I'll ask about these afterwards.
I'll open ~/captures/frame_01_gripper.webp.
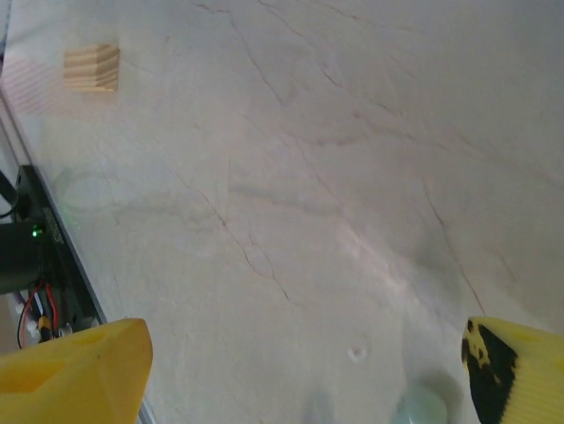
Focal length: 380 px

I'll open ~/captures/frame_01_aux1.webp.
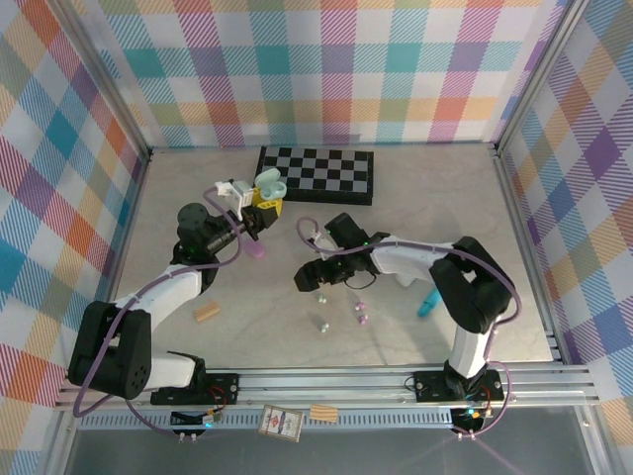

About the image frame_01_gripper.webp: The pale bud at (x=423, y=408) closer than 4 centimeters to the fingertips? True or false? false
